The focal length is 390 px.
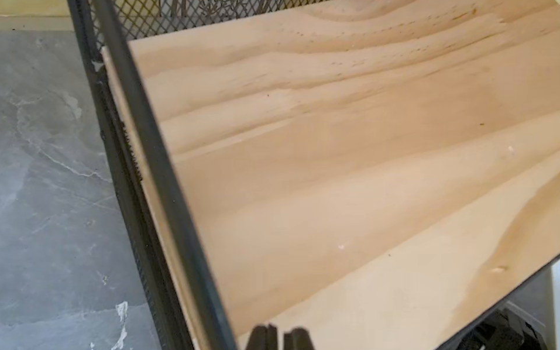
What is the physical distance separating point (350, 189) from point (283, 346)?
91 millimetres

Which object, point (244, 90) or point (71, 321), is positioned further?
point (71, 321)

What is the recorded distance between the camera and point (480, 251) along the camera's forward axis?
0.588 feet

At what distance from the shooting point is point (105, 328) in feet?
0.889

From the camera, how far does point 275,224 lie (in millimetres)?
155

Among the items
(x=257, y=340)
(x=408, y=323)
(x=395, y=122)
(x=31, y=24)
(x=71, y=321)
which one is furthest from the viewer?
(x=31, y=24)

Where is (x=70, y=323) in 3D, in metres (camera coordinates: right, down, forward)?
(-0.137, 0.089, 0.266)

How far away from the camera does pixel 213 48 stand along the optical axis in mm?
174

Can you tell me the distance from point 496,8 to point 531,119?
77 mm

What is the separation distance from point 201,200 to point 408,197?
9.1cm

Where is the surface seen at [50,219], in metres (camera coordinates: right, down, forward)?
(-0.163, 0.028, 0.279)

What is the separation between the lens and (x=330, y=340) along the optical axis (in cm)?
14.7

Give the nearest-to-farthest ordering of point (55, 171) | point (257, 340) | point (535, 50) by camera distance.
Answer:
1. point (257, 340)
2. point (535, 50)
3. point (55, 171)

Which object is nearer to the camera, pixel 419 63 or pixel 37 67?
pixel 419 63

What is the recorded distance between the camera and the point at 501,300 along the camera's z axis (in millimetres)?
175

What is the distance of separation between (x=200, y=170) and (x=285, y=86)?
0.184ft

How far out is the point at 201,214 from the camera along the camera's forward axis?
14.6 centimetres

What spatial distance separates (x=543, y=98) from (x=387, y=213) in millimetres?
132

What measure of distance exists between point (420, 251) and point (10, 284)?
255 mm

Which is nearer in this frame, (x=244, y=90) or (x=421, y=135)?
(x=244, y=90)

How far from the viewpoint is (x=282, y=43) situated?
187mm

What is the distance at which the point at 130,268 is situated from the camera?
286mm

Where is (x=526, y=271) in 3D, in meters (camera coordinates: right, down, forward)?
(0.110, 0.039, 0.183)
